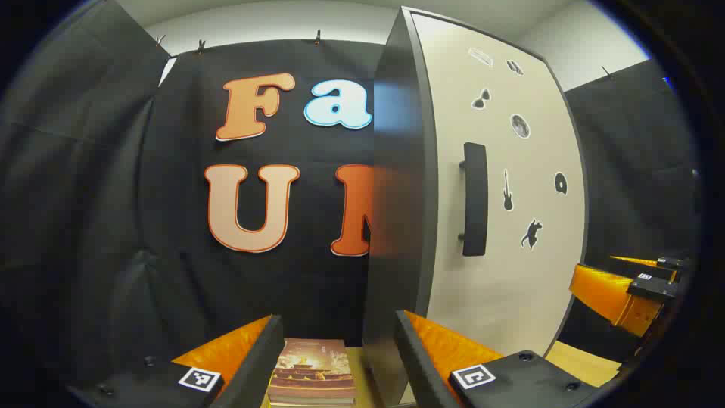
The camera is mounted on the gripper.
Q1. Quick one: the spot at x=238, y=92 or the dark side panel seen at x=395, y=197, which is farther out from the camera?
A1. The more distant is the spot at x=238, y=92.

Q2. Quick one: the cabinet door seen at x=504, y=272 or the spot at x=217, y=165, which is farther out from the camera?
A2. The more distant is the spot at x=217, y=165.

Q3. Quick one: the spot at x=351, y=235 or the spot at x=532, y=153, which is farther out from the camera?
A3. The more distant is the spot at x=351, y=235.

